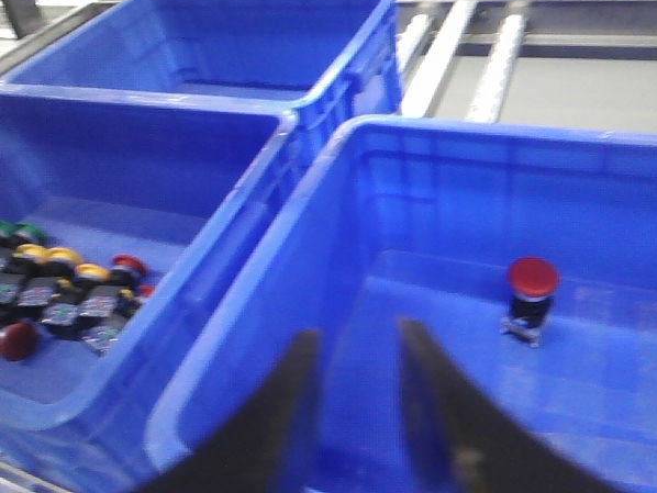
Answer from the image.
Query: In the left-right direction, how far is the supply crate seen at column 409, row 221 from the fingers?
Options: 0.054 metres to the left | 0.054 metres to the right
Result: 0.054 metres to the right
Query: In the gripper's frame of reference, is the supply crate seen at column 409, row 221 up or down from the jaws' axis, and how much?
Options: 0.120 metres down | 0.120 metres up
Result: 0.120 metres down
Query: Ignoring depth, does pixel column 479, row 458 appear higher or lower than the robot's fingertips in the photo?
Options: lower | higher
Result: lower
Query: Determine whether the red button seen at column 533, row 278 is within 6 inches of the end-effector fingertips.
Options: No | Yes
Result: No
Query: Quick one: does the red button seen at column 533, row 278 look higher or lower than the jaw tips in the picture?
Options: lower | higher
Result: higher
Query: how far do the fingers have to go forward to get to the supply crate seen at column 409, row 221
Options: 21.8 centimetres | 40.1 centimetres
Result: 40.1 centimetres
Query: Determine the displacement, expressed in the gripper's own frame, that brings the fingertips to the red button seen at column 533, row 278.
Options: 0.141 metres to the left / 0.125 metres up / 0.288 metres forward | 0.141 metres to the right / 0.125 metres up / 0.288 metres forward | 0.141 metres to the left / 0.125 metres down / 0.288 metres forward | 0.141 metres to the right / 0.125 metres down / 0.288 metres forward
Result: 0.141 metres to the right / 0.125 metres down / 0.288 metres forward
